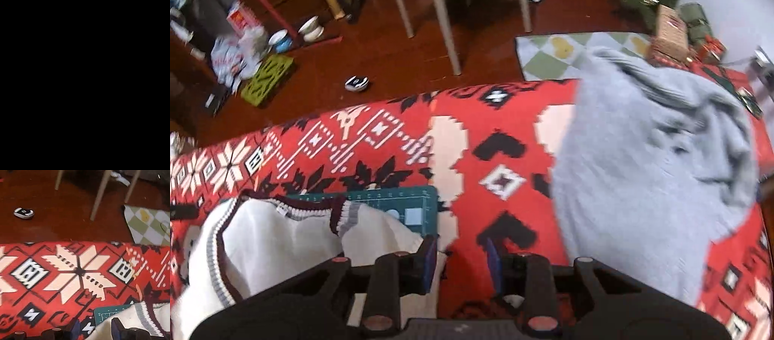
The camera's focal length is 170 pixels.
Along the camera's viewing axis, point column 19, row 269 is 8.0in out.
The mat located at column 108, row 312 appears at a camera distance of 7.8in.
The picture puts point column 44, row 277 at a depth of 8.1in.
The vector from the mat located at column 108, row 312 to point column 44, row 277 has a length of 3.6in.
